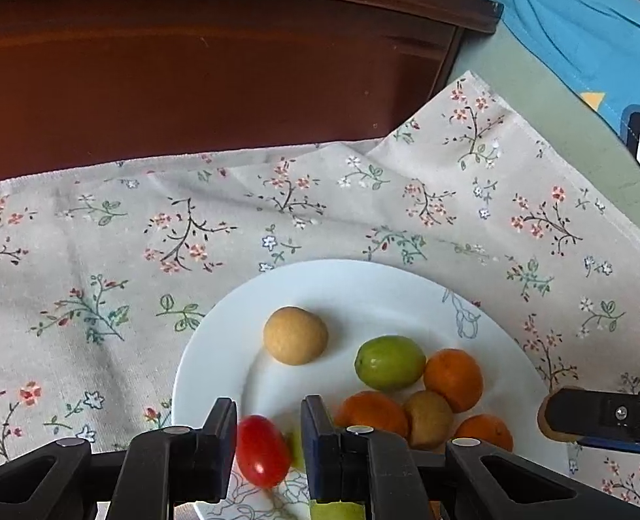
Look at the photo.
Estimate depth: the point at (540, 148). Around 34.1 cm
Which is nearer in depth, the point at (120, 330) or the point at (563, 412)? The point at (563, 412)
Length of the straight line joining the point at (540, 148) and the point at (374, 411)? Around 25.3 cm
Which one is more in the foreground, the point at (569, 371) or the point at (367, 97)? The point at (569, 371)
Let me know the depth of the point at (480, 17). Around 35.2 cm
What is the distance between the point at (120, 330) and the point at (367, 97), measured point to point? Around 26.2 cm
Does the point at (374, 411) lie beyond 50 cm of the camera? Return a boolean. False
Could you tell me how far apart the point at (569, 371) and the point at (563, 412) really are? Around 13.5 cm
